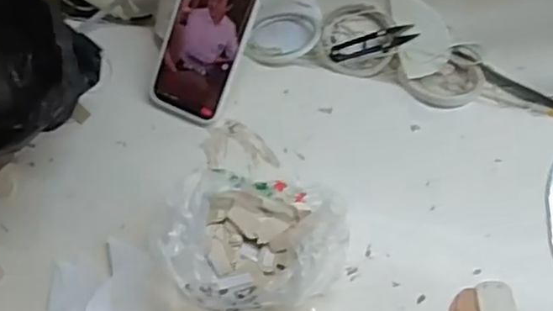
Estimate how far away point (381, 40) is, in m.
0.721
